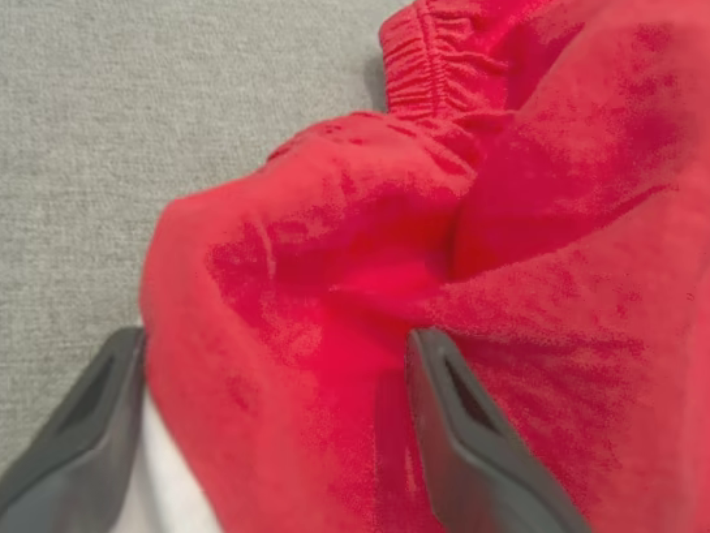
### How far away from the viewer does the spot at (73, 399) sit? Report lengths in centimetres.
Roughly 8.2 cm.

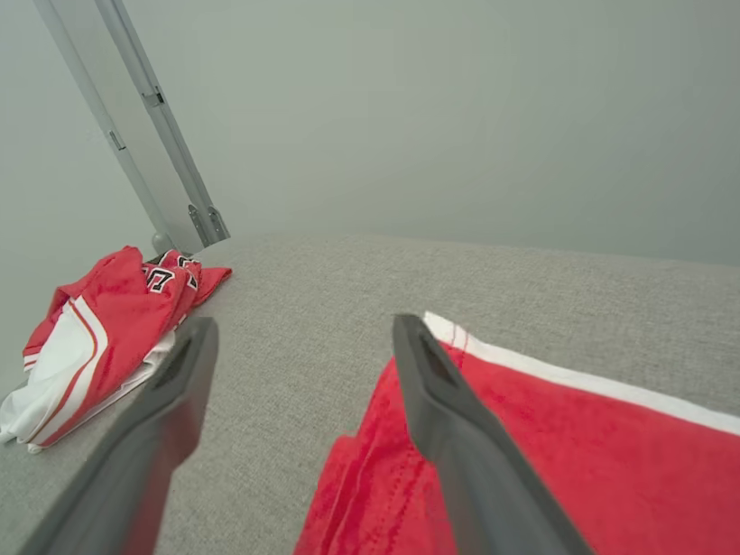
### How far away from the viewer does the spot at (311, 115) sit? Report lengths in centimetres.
Roughly 71.6 cm.

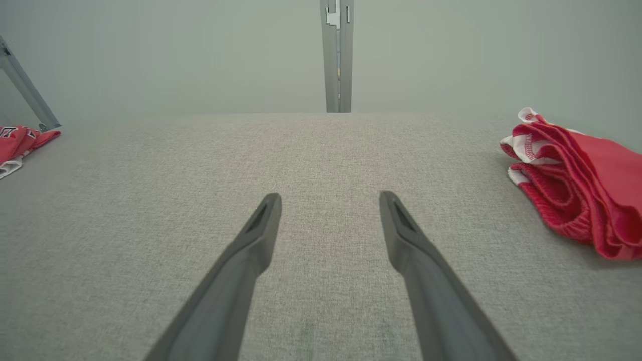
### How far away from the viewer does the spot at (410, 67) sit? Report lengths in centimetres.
Roughly 64.1 cm.

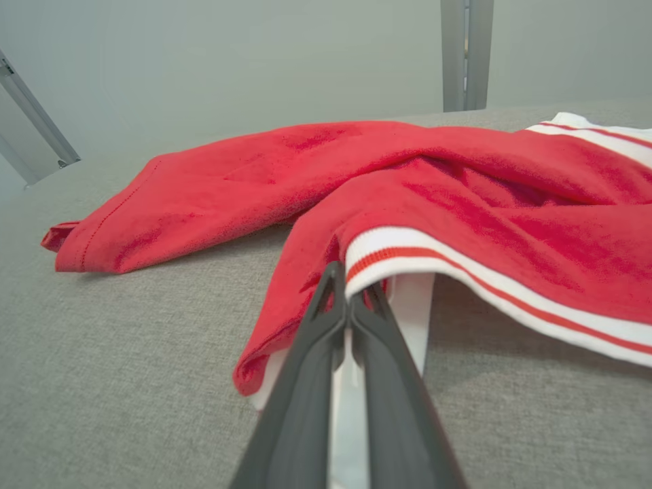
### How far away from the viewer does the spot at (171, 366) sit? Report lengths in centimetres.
Roughly 16.3 cm.

